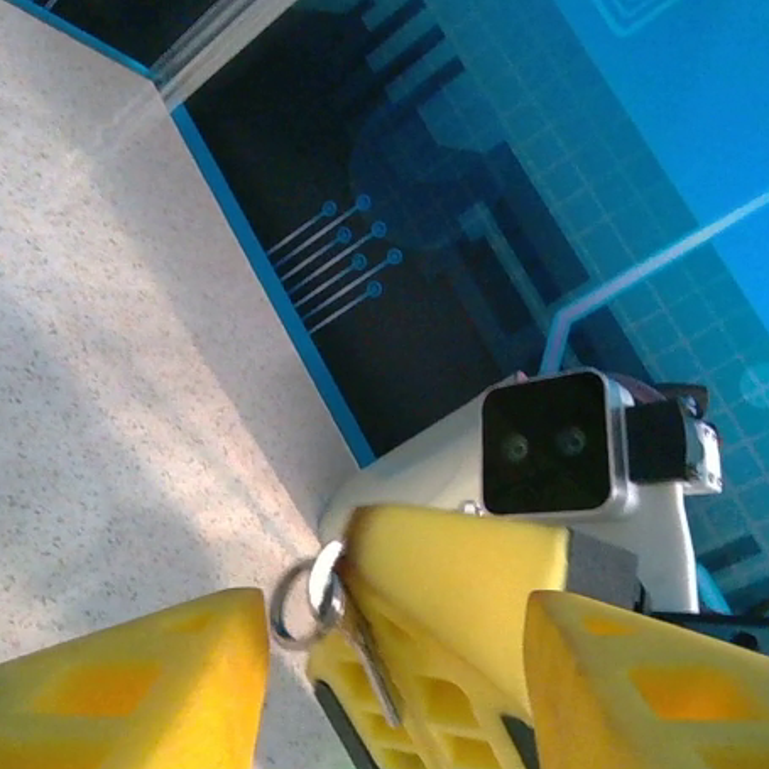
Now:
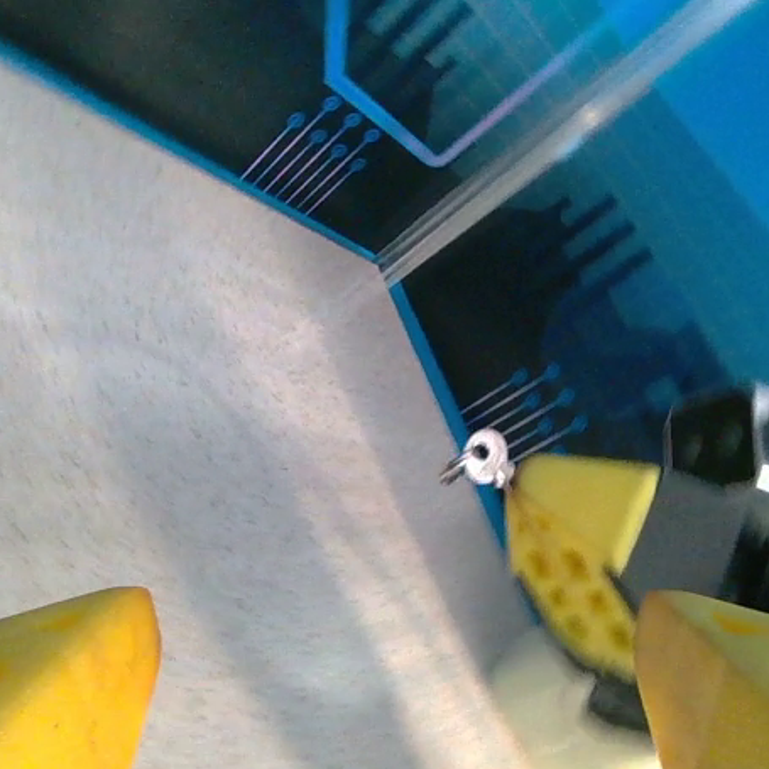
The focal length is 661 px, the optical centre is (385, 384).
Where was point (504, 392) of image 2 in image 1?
[313, 228]
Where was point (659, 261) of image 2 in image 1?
[471, 73]
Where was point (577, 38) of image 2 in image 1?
out of view
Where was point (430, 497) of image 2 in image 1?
[241, 349]
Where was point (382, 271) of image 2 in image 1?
[160, 89]
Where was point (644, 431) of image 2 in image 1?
[461, 262]
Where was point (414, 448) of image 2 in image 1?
[218, 296]
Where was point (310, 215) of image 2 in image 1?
[52, 9]
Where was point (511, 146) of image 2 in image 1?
out of view
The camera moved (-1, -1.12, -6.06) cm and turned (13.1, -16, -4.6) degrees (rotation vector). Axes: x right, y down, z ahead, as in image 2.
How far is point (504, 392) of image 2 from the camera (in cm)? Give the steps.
Same point in image 1: (313, 228)
Lens distortion: small
Corrected for the turn = (313, 228) rotated by (-13.1, 16, 4.6) degrees = (506, 384)
Disparity in y = 384 - 392 = -8 px, too small to triangulate
Estimated depth ≈ 85.1 cm
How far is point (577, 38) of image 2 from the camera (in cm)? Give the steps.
Same point in image 1: out of view, so can't triangulate
Estimated depth ≈ 75.9 cm
